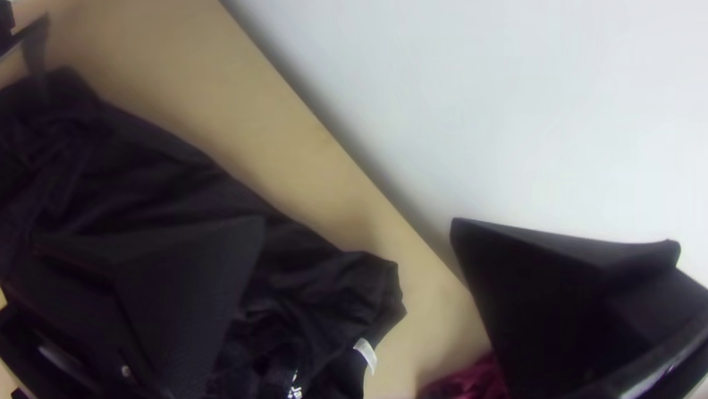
> Depth-wise, how much farther is the point at <467, 161> than the point at <459, 28>?
1. 11.4 centimetres 2. 18.3 centimetres
1. 11.4 centimetres
> Depth-wise, how much farther is the point at <462, 192> than the point at <492, 115>?
1. 37.7 centimetres 2. 10.7 centimetres 3. 16.3 centimetres 4. 24.8 centimetres
2. 10.7 centimetres
> Depth-wise, how much farther is the point at <213, 44> than the point at <139, 87>?
1. 6.0 centimetres 2. 9.6 centimetres
2. 9.6 centimetres
> What distance is the point at <229, 113> from the camera at?
1. 70.8 centimetres 2. 129.0 centimetres 3. 38.9 centimetres
3. 38.9 centimetres
> What's the length of the vector from the point at <492, 115> to the point at <462, 192>?
1. 4.1 centimetres 2. 15.5 centimetres 3. 30.1 centimetres 4. 7.9 centimetres
2. 15.5 centimetres
> How far is the point at <139, 87> located from the point at <467, 161>?
1. 22.4 centimetres 2. 34.0 centimetres 3. 51.5 centimetres
3. 51.5 centimetres
> what's the real distance the point at <213, 44> to the point at <459, 28>
1. 81.7 centimetres 2. 39.3 centimetres
2. 39.3 centimetres
